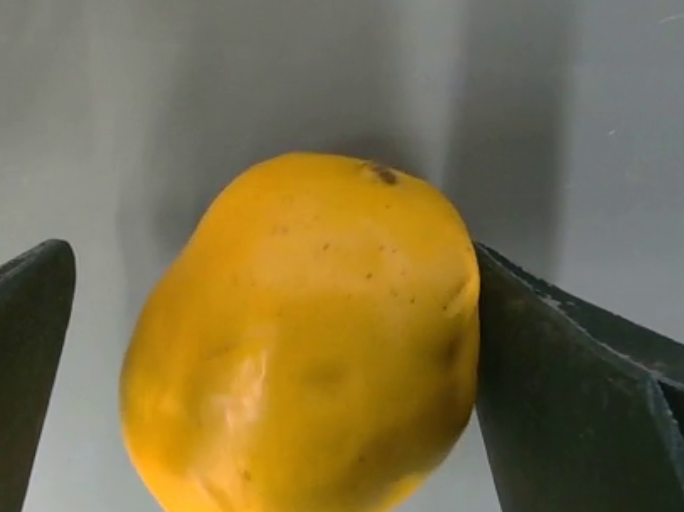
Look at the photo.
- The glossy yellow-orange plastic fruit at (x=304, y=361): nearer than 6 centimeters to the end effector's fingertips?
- Yep
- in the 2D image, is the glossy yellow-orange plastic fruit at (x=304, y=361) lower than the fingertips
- Yep
